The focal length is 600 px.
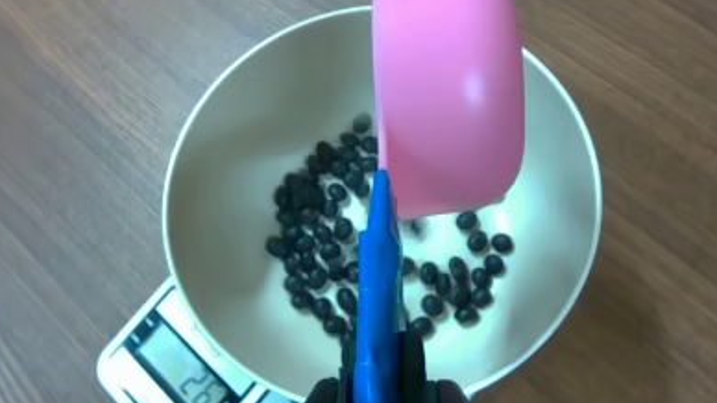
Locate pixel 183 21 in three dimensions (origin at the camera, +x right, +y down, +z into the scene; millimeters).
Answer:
(-116, -120, 403)

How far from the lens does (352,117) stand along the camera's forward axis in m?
0.300

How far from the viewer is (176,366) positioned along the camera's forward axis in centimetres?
30.0

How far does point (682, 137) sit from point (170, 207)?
0.272 metres

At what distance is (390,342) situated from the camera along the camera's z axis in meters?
0.087

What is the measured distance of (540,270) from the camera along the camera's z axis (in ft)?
0.829

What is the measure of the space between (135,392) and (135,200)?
11.3cm

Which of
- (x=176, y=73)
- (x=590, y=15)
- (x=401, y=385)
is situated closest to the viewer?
(x=401, y=385)

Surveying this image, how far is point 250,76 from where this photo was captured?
10.42 inches

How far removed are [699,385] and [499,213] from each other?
0.417 ft

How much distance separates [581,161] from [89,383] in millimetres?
270

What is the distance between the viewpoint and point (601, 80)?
0.344 metres

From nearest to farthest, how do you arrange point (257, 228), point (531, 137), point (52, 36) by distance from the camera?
point (531, 137) → point (257, 228) → point (52, 36)

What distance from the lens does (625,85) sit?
1.119ft

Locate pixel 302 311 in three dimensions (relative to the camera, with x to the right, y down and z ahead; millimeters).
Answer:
(-25, 50, 277)

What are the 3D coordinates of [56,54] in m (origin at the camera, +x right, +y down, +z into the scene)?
(-0.201, -0.098, 0.408)

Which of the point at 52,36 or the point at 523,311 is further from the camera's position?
the point at 52,36

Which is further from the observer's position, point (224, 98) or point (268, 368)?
point (224, 98)

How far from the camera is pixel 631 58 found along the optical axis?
34.7cm

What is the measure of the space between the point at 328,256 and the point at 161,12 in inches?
9.18

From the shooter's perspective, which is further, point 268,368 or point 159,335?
point 159,335

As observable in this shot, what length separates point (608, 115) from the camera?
33.6 cm

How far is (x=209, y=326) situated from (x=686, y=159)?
263 millimetres
